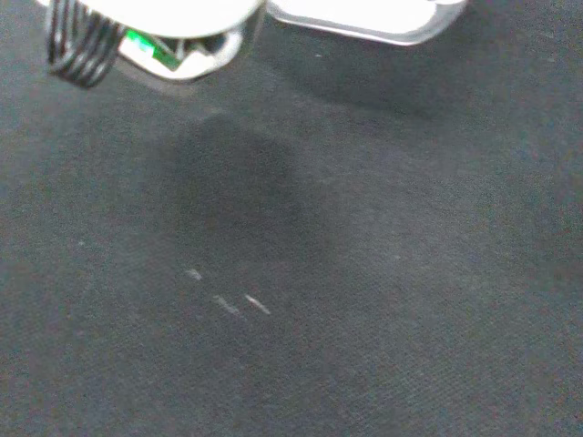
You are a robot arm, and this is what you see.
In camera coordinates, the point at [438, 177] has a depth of 13.2 cm.
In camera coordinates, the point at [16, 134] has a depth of 13.1 cm.
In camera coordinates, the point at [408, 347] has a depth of 11.3 cm.
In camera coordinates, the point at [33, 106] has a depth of 13.5 cm.
